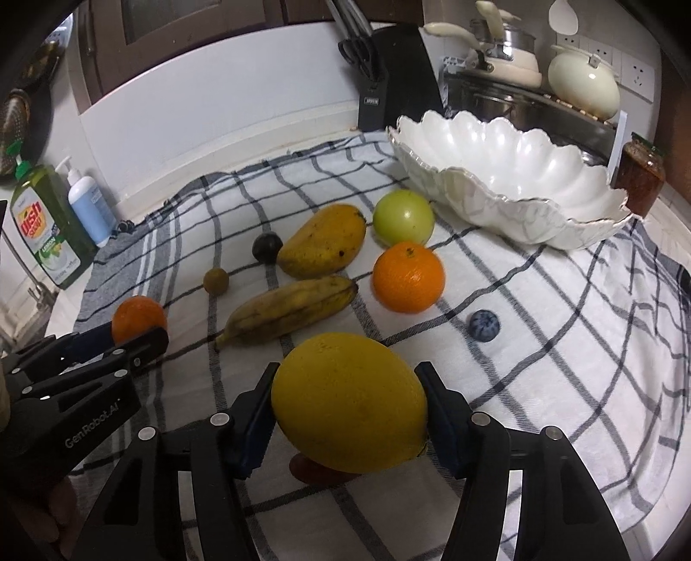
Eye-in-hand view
Input: To get the blueberry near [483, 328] sliding away from the banana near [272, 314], which side of it do I hit, right or left, camera view?
Output: Left.
Input: Which side of the frame, right or left, would you cut away to lose the banana while keeping the blueberry?
Output: Left.
